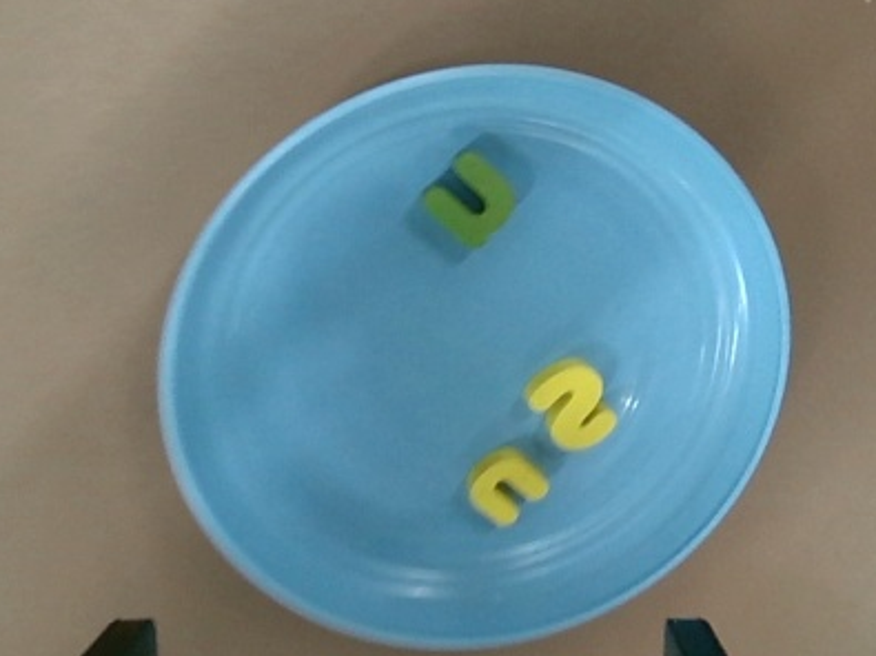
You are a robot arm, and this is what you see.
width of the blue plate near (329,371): 19.5 cm
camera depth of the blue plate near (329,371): 27.7 cm
